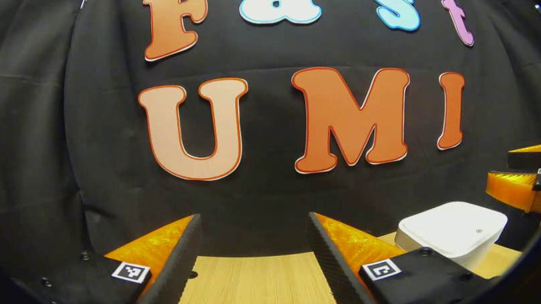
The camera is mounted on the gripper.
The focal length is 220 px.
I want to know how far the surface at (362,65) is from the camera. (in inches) approximately 20.1 inches
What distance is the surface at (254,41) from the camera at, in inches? approximately 19.1 inches
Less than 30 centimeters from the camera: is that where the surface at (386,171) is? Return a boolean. false
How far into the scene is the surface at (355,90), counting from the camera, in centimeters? approximately 51.5 centimeters
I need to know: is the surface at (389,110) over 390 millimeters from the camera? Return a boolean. true
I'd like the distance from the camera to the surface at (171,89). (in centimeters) approximately 50.5 centimeters
